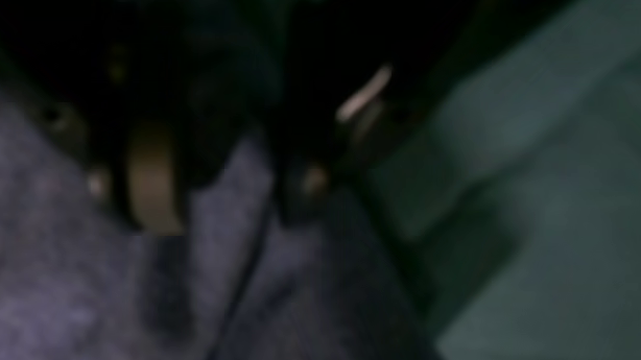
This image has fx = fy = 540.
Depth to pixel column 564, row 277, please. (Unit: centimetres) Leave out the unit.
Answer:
14.1
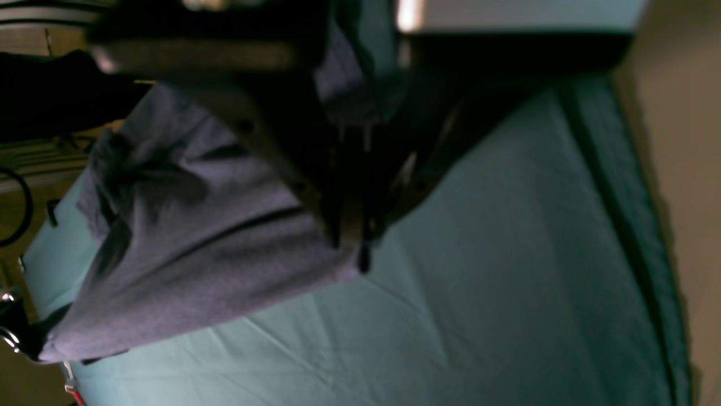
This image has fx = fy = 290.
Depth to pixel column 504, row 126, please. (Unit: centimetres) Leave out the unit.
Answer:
22.0
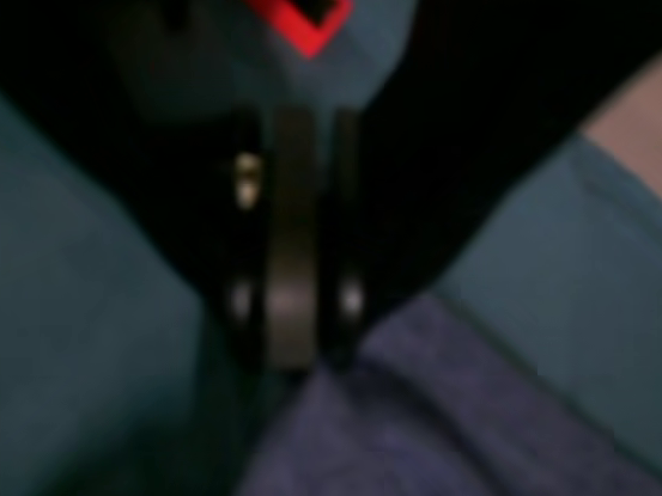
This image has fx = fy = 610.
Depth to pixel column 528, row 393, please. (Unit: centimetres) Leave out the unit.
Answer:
18.9
